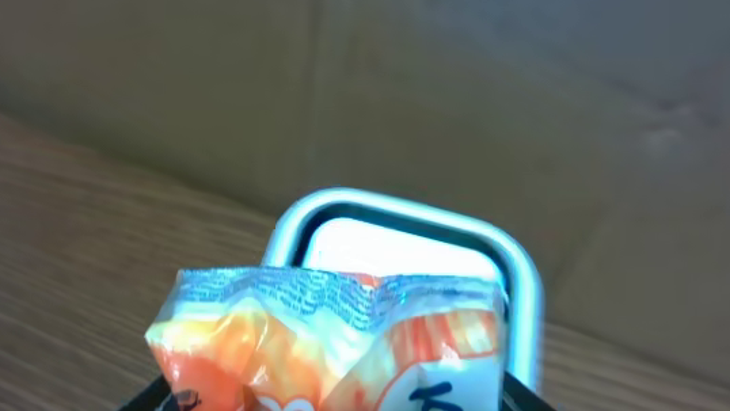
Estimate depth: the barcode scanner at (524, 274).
From where the picture was taken, the barcode scanner at (524, 274) is about 14.6 centimetres away.
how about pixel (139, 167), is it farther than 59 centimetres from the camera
No.
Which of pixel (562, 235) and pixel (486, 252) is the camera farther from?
In this photo, of pixel (562, 235) and pixel (486, 252), the more distant one is pixel (562, 235).
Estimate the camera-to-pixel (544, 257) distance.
From the lens, pixel (544, 257) is about 23.6 centimetres away.
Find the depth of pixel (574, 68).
Relative to the camera, pixel (574, 68) sits at a depth of 17.7 centimetres.
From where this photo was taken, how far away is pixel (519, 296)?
In this image, the depth of pixel (519, 296) is roughly 14.2 centimetres.
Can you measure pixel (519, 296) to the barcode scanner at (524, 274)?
The 3D distance between pixel (519, 296) and the barcode scanner at (524, 274) comes to 0.8 centimetres.
